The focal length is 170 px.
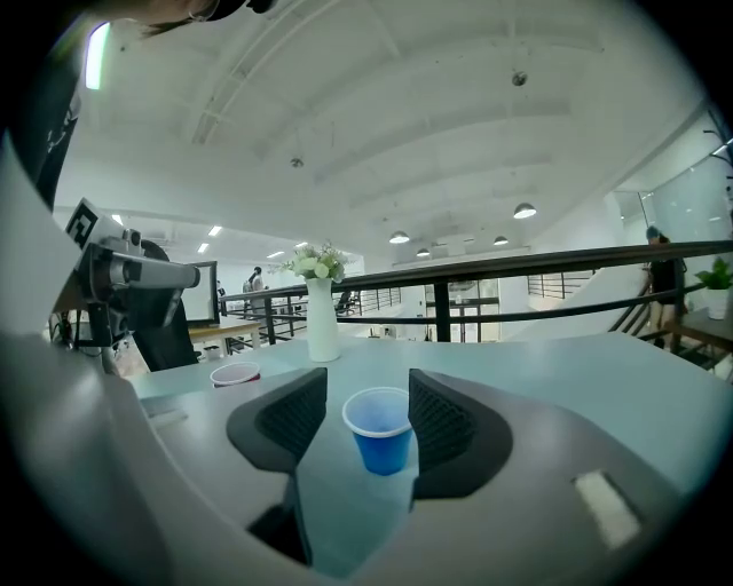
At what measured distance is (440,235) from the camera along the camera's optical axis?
601.9 centimetres

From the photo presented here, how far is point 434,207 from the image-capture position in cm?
485.2

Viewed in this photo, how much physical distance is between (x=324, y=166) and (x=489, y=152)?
11.469 feet

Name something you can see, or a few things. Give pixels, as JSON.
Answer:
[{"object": "pink cup", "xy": [235, 372]}, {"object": "blue cup", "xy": [381, 430]}]

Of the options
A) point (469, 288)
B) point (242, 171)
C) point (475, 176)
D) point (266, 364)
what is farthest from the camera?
point (469, 288)

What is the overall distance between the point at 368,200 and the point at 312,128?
258.1cm

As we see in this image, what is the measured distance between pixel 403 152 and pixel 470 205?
2.88 metres

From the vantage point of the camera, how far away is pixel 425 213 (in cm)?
516.2

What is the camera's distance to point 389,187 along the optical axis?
405.5cm

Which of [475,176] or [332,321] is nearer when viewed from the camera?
[332,321]

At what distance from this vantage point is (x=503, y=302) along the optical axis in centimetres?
590.5

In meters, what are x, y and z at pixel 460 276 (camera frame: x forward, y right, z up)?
(0.662, 0.380, 0.033)

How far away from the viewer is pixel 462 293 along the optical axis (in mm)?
6999

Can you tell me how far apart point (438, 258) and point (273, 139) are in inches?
252.81

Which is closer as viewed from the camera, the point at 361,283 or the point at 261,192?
the point at 361,283

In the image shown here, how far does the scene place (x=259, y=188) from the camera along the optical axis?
2.69 meters

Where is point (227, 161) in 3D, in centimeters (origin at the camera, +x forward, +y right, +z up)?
(201.5, -233.2, 202.7)

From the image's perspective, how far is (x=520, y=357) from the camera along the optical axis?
32.5 centimetres
